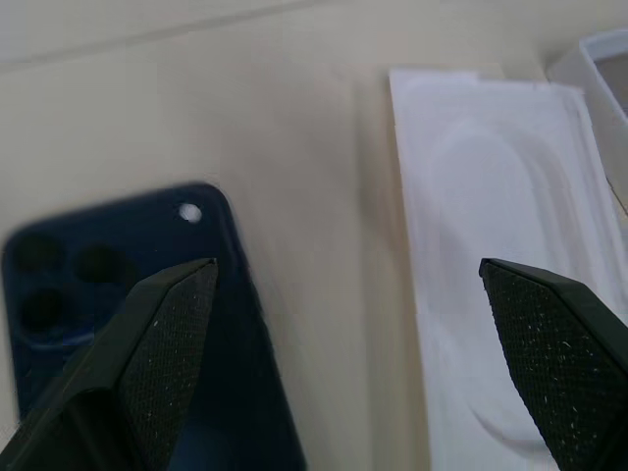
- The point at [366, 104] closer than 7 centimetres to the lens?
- no
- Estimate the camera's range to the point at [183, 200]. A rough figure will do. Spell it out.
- fourteen centimetres
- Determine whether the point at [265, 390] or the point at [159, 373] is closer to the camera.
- the point at [159, 373]
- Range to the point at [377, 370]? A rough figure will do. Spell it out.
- thirteen centimetres
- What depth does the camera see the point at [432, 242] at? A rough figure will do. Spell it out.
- fifteen centimetres
